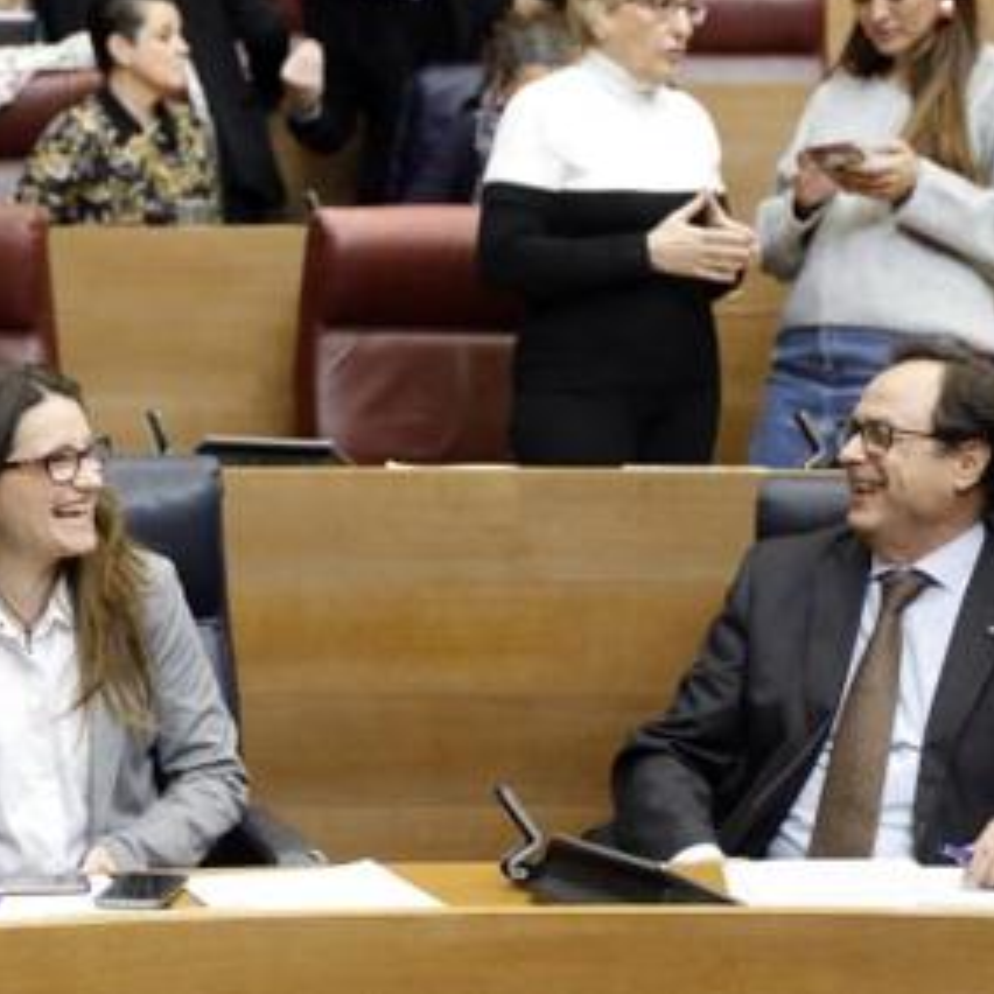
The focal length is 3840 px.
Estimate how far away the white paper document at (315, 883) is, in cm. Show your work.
Edges: (187, 891), (426, 891)
Actual size parallel to the image plane ≈ 20.7 cm
Size in the image = 426 − 187 = 239 px
Distance = focal length × actual size ÷ size in the image = 3840 × 20.7 ÷ 239 = 332.6 cm
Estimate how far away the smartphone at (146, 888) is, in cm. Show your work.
Edges: (100, 891), (185, 891)
Actual size parallel to the image plane ≈ 7.2 cm
Size in the image = 185 − 100 = 85 px
Distance = focal length × actual size ÷ size in the image = 3840 × 7.2 ÷ 85 = 325.3 cm
